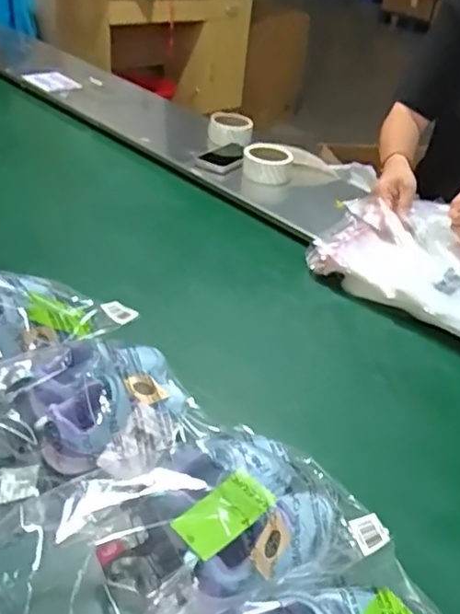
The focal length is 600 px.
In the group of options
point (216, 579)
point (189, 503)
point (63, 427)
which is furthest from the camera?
point (63, 427)

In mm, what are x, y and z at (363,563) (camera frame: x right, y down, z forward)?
(118, 226, 501)

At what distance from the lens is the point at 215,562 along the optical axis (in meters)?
0.45

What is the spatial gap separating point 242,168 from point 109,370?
683 millimetres

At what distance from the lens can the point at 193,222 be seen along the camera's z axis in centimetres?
109.8

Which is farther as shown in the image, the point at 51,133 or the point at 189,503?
the point at 51,133

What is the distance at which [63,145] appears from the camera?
131.6 centimetres

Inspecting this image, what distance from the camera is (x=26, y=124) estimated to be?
4.371ft

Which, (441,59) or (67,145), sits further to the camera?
(67,145)

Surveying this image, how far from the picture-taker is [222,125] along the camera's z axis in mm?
1305

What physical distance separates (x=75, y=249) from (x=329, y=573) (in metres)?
0.80

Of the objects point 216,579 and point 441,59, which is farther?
point 441,59

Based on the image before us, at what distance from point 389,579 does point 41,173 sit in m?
1.07

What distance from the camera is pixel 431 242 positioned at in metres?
0.96

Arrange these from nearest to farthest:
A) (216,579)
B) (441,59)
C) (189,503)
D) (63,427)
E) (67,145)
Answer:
(216,579) < (189,503) < (63,427) < (441,59) < (67,145)

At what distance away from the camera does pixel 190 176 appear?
118.9cm

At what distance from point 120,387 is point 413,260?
510 millimetres

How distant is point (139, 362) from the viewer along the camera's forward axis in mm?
675

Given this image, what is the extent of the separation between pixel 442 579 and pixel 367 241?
56.3 cm

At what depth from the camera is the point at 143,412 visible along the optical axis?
0.59 meters

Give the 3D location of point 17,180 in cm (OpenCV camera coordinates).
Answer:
(-41.9, -24.0, 125.1)

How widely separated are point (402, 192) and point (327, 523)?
612mm

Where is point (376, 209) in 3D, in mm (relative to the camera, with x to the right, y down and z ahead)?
(222, -141, 929)
